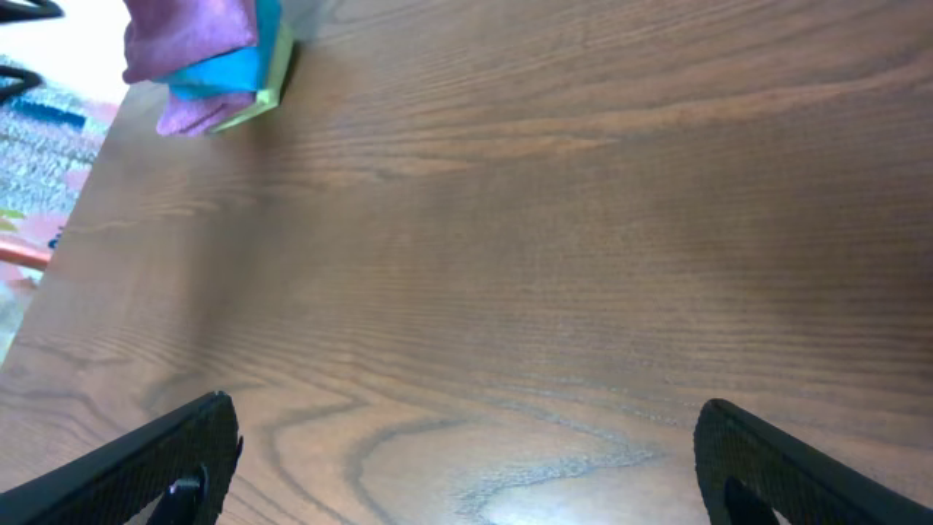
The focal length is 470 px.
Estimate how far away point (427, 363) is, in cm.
31.6
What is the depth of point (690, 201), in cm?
25.9
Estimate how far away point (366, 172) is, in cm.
42.0
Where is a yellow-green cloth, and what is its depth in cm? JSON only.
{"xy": [267, 95], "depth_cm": 53.9}
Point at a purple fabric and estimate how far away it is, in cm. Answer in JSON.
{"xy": [182, 31], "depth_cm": 49.5}
